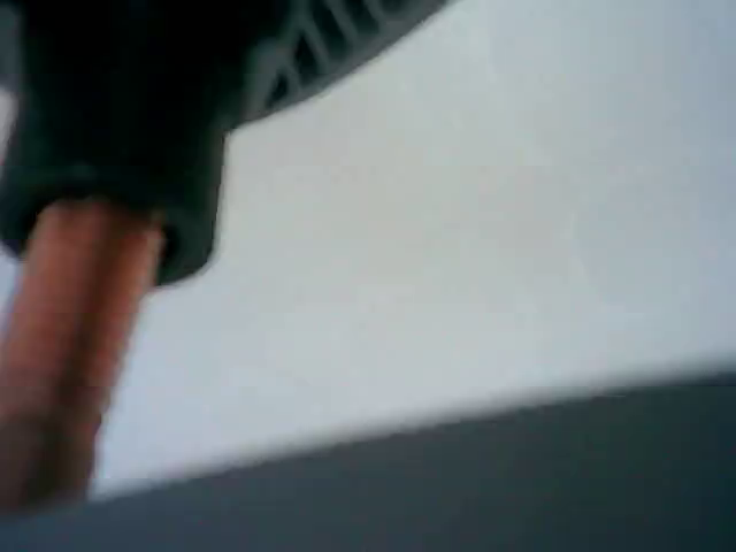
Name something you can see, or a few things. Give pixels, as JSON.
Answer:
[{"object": "black cylindrical sleeve", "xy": [116, 115]}]

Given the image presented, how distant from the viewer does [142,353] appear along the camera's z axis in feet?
0.91
